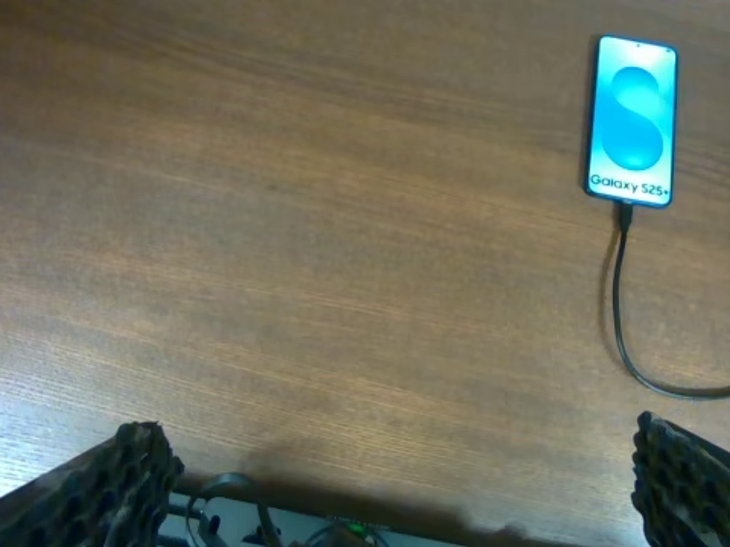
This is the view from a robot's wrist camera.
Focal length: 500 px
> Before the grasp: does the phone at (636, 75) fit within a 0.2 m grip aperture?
yes
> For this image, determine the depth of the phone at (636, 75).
439 mm
